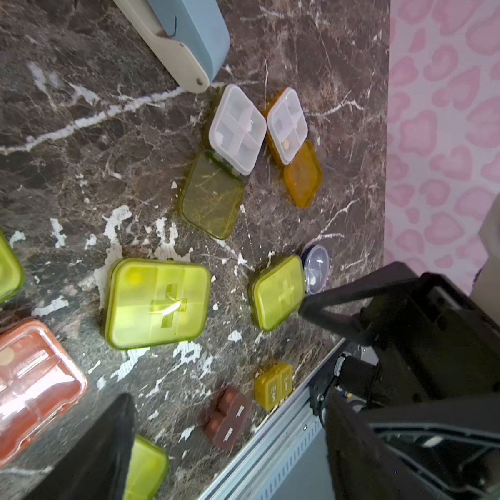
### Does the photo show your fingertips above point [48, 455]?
Yes.

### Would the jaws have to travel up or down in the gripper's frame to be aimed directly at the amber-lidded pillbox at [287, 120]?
Move up.

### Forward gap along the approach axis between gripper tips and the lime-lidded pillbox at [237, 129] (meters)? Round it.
Around 0.24 m forward.

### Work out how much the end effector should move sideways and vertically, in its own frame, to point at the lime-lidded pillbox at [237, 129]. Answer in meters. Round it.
Go 0.01 m right and 0.06 m up.

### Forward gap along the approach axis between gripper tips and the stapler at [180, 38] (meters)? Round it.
Around 0.20 m forward.

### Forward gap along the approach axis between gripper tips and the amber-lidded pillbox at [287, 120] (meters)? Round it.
Around 0.30 m forward.

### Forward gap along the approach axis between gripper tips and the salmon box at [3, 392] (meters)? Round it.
Around 0.06 m forward.

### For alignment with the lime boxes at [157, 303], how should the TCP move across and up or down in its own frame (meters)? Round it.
The gripper should go 0.06 m left and 0.06 m down.

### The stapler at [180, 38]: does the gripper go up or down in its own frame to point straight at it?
In the end effector's frame, the vertical direction toward the stapler at [180, 38] is up.

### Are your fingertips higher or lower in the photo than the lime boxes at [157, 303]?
The fingertips are lower in the photo.

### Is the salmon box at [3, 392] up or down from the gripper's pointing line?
Move down.

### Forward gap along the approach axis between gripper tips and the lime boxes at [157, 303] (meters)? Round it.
Around 0.13 m forward.

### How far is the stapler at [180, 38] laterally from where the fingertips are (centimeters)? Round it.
Something like 4 cm left.

